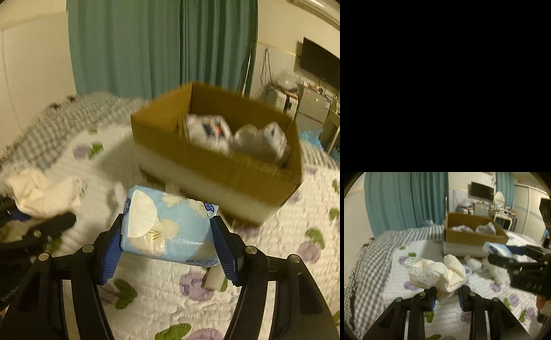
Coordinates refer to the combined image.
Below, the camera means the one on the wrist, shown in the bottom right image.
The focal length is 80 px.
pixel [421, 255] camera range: 27.1 centimeters
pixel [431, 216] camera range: 184.8 centimeters
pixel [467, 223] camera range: 34.0 centimeters
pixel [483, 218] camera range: 31.5 centimeters
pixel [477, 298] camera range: 6.8 centimeters
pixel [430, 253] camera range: 28.2 centimeters
